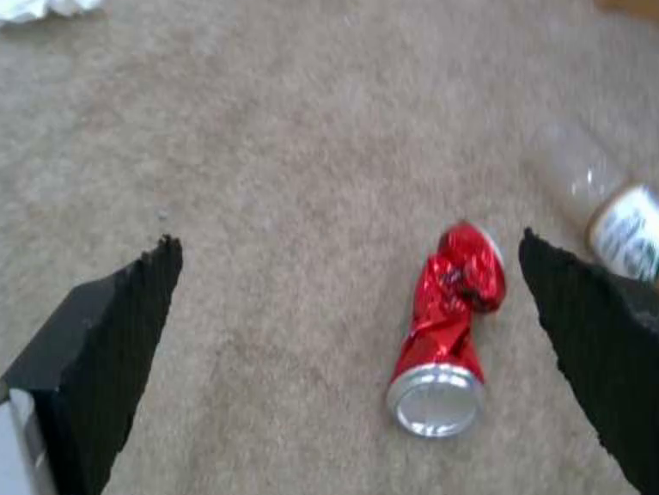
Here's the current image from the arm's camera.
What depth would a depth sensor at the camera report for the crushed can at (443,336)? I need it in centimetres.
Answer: 25.1 cm
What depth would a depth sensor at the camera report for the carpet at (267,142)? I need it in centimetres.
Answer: 39.0 cm
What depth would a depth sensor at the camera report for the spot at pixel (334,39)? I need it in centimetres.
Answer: 50.5 cm
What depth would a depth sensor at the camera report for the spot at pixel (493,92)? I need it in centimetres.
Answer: 49.2 cm
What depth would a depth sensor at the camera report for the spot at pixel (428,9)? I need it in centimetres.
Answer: 58.4 cm
